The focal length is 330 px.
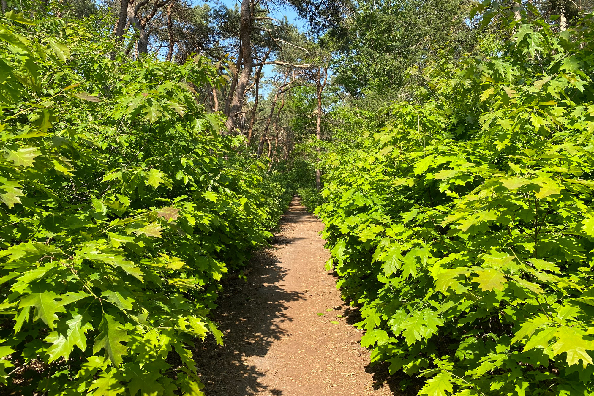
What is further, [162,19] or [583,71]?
[162,19]

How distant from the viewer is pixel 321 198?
1825 cm

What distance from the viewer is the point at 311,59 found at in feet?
70.9

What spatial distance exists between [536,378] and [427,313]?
853 mm

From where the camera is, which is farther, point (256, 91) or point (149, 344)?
point (256, 91)

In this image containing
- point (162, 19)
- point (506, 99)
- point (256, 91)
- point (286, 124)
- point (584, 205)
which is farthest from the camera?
point (286, 124)

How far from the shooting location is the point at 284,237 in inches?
513

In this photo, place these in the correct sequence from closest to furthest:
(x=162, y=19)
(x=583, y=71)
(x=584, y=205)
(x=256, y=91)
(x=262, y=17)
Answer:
(x=584, y=205) < (x=583, y=71) < (x=262, y=17) < (x=162, y=19) < (x=256, y=91)

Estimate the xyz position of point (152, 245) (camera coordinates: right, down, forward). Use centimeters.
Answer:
(-86, 28, 195)

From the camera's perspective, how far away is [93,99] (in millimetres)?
2361

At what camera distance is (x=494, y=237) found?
221 cm

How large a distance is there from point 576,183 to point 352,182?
3231mm

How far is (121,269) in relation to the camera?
1.73 m

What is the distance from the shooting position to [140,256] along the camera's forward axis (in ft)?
7.00

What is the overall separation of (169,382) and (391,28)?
24.2m

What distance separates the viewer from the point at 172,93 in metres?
3.69

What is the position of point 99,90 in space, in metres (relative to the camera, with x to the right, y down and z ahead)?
(-2.44, -1.32, 4.05)

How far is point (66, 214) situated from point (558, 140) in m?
3.72

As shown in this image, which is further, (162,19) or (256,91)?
(256,91)

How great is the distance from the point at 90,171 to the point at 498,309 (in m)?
3.19

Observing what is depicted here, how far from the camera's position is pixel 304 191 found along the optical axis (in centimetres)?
2291

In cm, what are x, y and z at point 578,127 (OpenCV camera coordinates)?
(230, -58, 268)

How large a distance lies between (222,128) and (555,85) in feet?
10.5
